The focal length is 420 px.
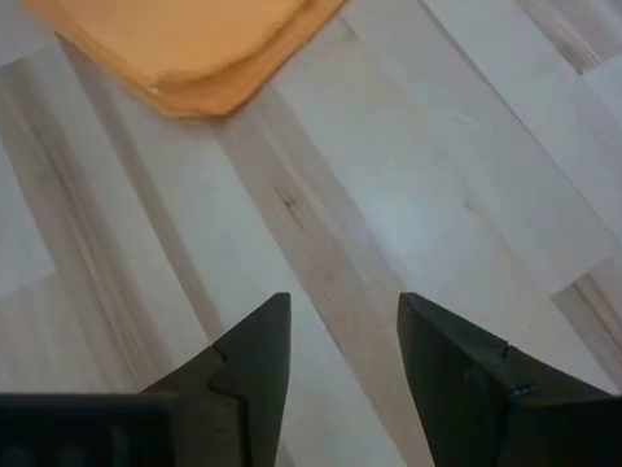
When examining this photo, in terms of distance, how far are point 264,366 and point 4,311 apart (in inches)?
6.15

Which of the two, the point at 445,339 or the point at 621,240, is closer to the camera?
the point at 445,339

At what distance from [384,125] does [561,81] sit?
96mm

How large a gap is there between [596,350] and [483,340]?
0.133 meters

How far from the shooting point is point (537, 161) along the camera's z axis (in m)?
0.199

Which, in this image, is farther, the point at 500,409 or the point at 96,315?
the point at 96,315

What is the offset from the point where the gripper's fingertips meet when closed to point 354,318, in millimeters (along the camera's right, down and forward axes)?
(9, 16, 65)

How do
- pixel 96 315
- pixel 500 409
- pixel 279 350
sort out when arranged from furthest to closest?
pixel 96 315 → pixel 279 350 → pixel 500 409

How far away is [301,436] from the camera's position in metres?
0.161

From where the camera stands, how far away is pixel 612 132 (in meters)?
0.205

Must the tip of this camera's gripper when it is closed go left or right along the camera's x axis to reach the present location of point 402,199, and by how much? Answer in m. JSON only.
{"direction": "right", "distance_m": 0.032}

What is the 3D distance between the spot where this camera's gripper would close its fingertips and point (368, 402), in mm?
75

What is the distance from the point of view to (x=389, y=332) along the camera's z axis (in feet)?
0.569

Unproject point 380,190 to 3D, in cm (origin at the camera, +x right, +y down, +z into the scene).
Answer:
(3.1, -2.0, 19.2)

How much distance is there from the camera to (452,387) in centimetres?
7.6

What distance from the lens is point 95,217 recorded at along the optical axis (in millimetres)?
183

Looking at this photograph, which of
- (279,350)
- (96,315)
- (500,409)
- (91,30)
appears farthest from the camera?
(91,30)

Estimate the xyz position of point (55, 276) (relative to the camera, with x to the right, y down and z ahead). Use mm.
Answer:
(-108, 18, 175)

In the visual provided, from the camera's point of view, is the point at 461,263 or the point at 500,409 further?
the point at 461,263

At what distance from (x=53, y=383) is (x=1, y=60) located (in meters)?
0.161

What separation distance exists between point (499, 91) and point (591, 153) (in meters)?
0.052

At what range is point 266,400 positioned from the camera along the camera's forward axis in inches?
2.83

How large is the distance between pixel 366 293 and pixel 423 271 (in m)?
0.027

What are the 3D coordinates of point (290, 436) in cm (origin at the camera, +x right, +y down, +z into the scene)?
(-0.8, 7.8, 16.1)

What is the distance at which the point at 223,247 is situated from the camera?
0.595 ft

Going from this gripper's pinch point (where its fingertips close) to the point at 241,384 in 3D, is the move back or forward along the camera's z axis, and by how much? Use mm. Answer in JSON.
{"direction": "back", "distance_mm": 49}

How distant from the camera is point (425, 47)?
0.216 meters
